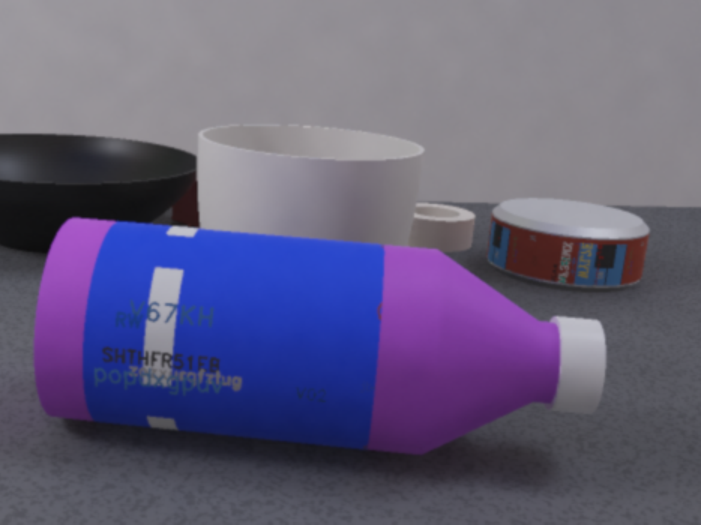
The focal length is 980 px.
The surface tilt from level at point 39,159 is 52°.
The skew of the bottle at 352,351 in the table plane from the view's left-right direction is 1°.
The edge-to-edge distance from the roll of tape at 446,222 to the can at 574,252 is 1.9 centimetres.
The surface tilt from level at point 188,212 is 90°.
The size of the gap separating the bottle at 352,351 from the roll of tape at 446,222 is 24.1 centimetres.
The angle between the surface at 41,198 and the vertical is 28°.
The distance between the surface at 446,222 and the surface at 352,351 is 31.1 centimetres.
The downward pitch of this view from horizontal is 15°.
